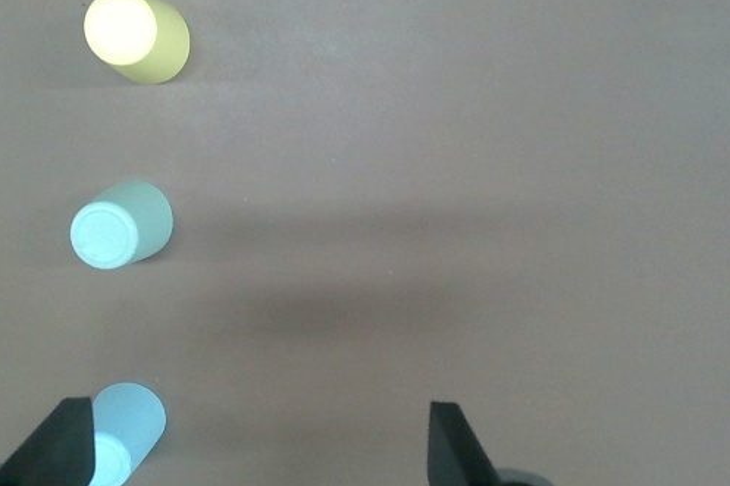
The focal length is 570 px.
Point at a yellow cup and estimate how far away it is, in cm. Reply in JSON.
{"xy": [135, 33], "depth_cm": 43.6}
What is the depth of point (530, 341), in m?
0.555
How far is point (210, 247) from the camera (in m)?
0.545
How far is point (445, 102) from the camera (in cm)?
52.2
